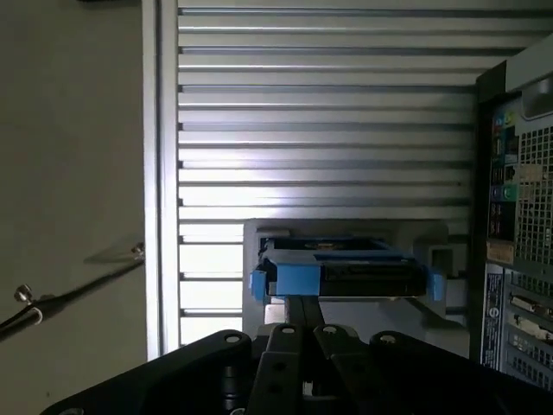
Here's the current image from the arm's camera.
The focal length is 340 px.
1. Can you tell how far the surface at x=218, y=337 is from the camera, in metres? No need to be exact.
Roughly 0.11 m.
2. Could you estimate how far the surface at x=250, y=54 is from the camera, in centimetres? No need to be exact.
Roughly 36 cm.
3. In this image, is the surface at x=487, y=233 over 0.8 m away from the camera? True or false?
False.
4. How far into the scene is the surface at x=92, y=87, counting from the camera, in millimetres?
Roughly 1071 mm.
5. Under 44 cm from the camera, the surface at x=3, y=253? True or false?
False.
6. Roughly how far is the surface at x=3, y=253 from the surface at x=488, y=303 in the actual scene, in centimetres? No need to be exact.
Roughly 133 cm.
